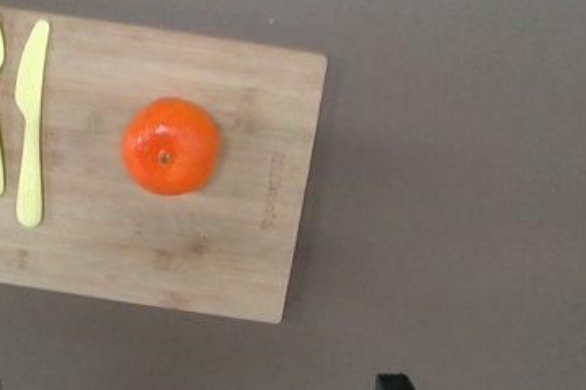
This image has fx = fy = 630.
Q1. i need the depth for the orange @ column 168, row 142
Report lengths in meters.
A1. 0.462 m

Q2. In this image, is the orange @ column 168, row 142 narrower than 0.2 m?
A2. yes

